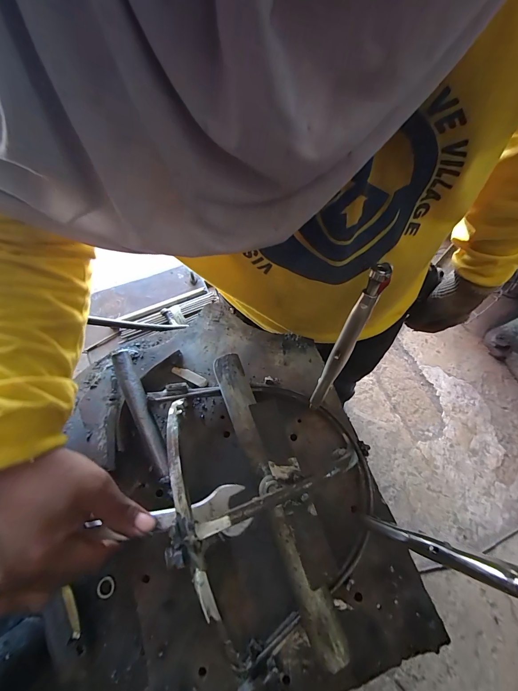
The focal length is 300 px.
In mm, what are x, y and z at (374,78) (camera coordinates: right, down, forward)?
(50, -115, 131)

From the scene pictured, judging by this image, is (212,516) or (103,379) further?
(103,379)

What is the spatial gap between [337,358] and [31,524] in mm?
262

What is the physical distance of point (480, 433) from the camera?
3.920ft

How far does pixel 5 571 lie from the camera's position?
206 millimetres

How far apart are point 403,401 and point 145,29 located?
52.14 inches

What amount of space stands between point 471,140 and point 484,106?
19mm

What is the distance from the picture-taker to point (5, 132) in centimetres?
15.0

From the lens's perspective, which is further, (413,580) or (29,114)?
(413,580)

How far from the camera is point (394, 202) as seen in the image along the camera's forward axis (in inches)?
9.14

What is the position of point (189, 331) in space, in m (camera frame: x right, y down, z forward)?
(-0.092, -0.018, 0.400)

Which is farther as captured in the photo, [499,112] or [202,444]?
[202,444]

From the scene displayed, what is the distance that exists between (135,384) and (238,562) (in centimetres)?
21.9

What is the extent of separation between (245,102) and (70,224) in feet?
0.517

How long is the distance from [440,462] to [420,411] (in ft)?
0.635

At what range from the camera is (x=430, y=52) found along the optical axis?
120 mm

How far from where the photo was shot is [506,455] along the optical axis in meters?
1.166

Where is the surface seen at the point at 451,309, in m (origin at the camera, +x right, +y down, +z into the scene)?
(0.310, -0.058, 0.490)

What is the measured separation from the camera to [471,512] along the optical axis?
3.568 ft

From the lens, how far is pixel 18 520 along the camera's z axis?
21.0 cm

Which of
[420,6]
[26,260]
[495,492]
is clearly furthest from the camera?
[495,492]

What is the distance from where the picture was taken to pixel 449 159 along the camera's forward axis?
19.7cm

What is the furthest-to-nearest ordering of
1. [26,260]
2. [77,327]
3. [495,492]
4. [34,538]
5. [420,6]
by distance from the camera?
1. [495,492]
2. [77,327]
3. [26,260]
4. [34,538]
5. [420,6]
